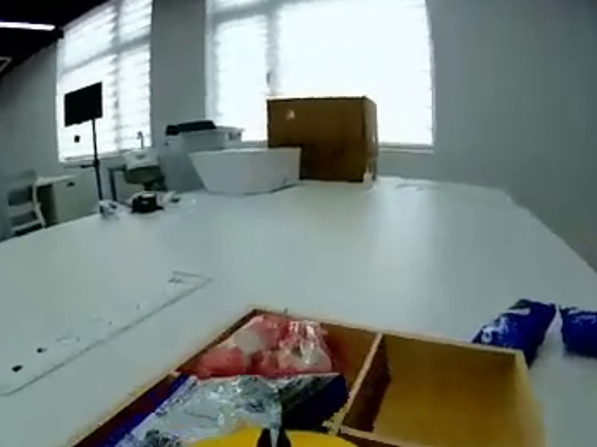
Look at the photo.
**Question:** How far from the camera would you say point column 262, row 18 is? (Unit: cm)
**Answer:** That's 253.5 cm.

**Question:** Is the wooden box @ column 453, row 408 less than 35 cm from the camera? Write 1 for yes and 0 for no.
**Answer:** 1

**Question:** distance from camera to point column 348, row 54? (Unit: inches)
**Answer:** I'd say 93.3 in.

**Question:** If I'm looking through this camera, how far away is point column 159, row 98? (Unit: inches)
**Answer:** Estimated at 117.8 in.

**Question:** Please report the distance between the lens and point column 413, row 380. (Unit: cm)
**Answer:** It's about 22.6 cm away.

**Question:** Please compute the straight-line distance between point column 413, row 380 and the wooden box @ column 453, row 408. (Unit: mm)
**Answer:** roughly 36 mm

